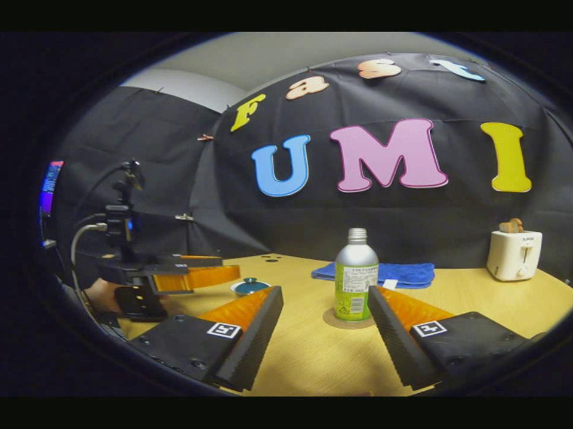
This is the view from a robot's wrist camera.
Give me the range from the camera to pixel 288,245. No need to be exact. Don't use digits.
eighty centimetres
In this image, is pixel 437,239 over 20 centimetres away from the camera? Write 1 for yes and 0 for no.
1
closer one? pixel 272,347 / pixel 222,333
pixel 222,333
Say the depth of pixel 398,155. No need to be exact. Don't use digits.
forty-nine centimetres
